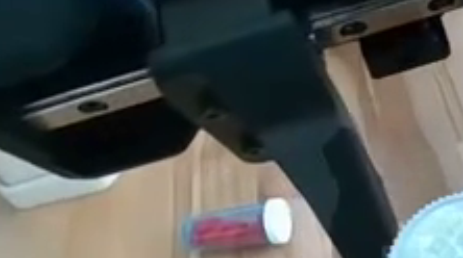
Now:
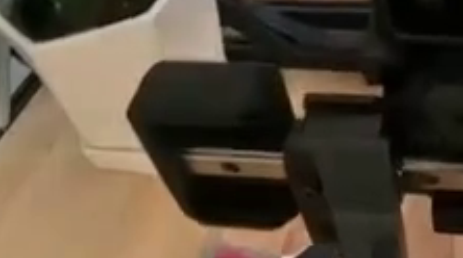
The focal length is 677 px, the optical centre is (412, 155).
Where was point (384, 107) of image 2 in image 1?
moved
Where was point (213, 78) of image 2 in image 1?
moved
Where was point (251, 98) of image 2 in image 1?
moved
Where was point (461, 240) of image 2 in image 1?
[430, 135]
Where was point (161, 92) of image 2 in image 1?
moved
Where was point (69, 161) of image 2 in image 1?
out of view
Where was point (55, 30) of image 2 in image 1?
out of view
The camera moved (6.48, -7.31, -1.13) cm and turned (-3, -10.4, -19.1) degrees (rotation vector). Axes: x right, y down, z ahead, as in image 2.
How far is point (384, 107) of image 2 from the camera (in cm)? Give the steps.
In image 1: it moved, so can't triangulate
Estimated depth ≈ 19.3 cm
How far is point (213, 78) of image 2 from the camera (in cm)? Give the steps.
In image 1: it moved, so can't triangulate
Estimated depth ≈ 19.6 cm
